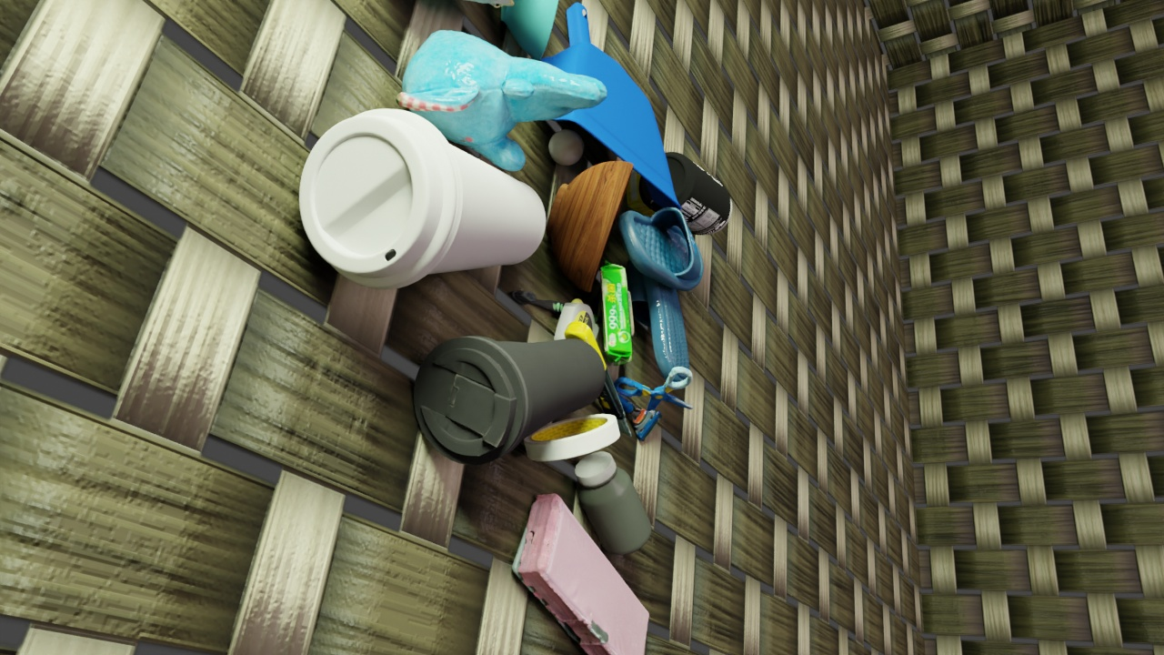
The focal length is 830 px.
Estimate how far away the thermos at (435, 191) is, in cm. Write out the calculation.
Opposite edges: (298, 204), (543, 204)
Physical span parallel to the image plane ≈ 20.3 cm
Span in pixels = 543 − 298 = 245 px
Depth = focal length × physical span ÷ span in pixels = 830 × 20.3 ÷ 245 = 68.8 cm
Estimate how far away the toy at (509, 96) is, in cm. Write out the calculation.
Opposite edges: (425, 40), (601, 103)
Physical span parallel to the image plane ≈ 16.6 cm
Span in pixels = √((601 − 425)² + (103 − 40)²) = 187 px
Depth = focal length × physical span ÷ span in pixels = 830 × 16.6 ÷ 187 = 73.7 cm
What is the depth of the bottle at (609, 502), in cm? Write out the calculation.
Opposite edges: (588, 455), (634, 552)
Physical span parallel to the image plane ≈ 11.6 cm
Span in pixels = √((634 − 588)² + (552 − 455)²) = 107 px
Depth = focal length × physical span ÷ span in pixels = 830 × 11.6 ÷ 107 = 90.0 cm
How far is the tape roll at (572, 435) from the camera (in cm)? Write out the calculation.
Opposite edges: (525, 450), (619, 426)
Physical span parallel to the image plane ≈ 9.5 cm
Span in pixels = √((619 − 525)² + (450 − 426)²) = 97 px
Depth = focal length × physical span ÷ span in pixels = 830 × 9.5 ÷ 97 = 81.3 cm
